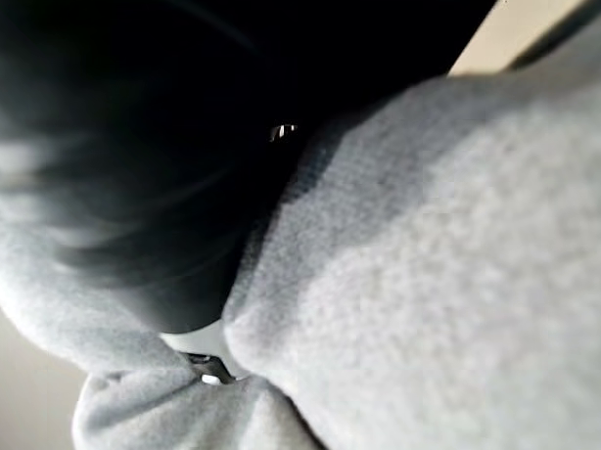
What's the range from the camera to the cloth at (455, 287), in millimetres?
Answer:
Somewhere near 48 mm.
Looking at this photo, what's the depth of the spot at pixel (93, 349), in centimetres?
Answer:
Its depth is about 9.1 cm.
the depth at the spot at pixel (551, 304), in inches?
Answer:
The depth is 1.7 in.
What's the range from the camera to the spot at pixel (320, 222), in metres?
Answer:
Approximately 0.061 m.
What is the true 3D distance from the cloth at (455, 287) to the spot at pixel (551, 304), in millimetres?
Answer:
About 13 mm.
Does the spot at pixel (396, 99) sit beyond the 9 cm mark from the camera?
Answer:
No.
